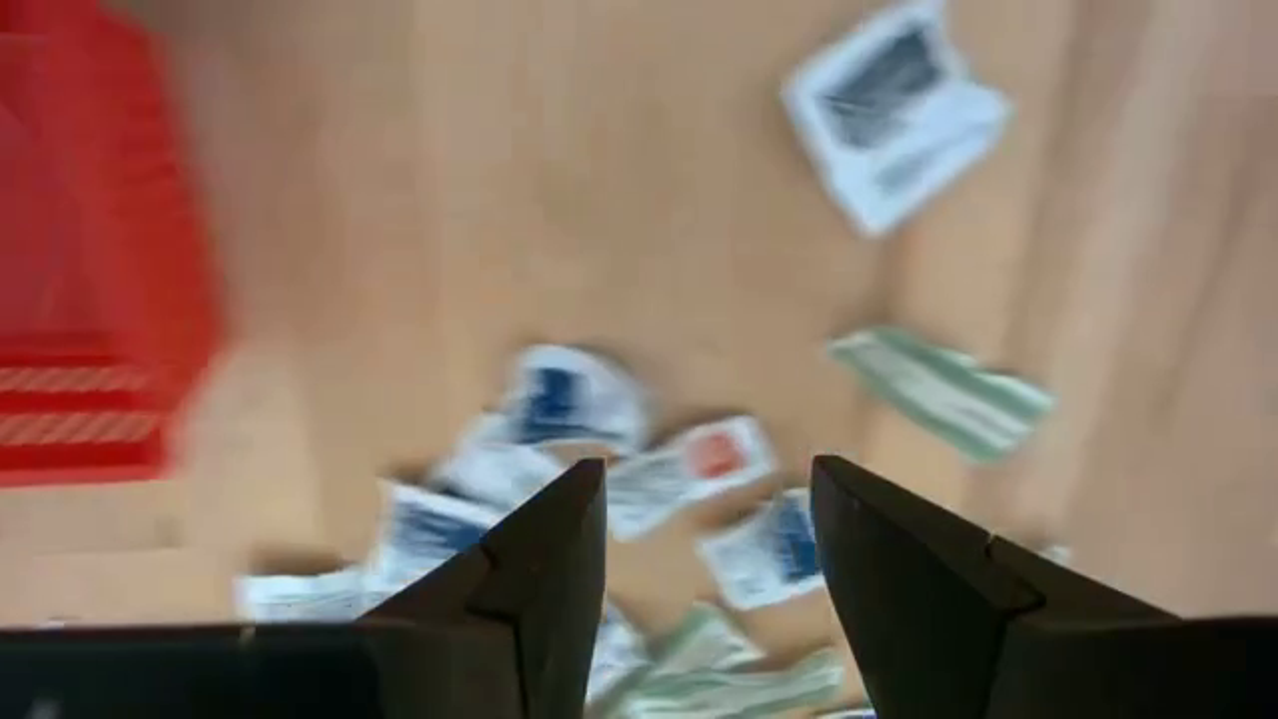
### I need the width of the narrow grey-green strip. Answer in m. Leave out the unit.
0.027

### distance camera the narrow grey-green strip
Answer in m. Leave out the unit.
0.220

